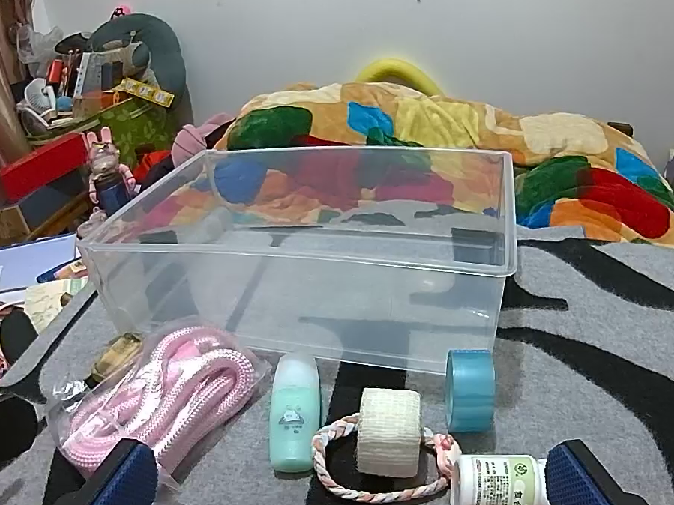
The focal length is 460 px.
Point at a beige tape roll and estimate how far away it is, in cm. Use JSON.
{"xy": [387, 431], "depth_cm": 17.8}
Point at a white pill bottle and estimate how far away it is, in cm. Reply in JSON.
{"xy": [499, 489], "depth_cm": 15.7}
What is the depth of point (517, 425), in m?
0.210
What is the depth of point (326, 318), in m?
0.241
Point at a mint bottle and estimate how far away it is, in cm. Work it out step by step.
Position in the image: (293, 422)
Opposite edges: (269, 413), (322, 416)
Span in pixels = √((322 − 269)² + (416 − 413)²) = 53 px
Real span ≈ 2.6 cm
Distance = focal length × real span / span in pixels = 460 × 2.6 / 53 = 22.6 cm
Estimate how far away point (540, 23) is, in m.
1.307
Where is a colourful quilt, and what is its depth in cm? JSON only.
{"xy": [439, 122], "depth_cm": 84.6}
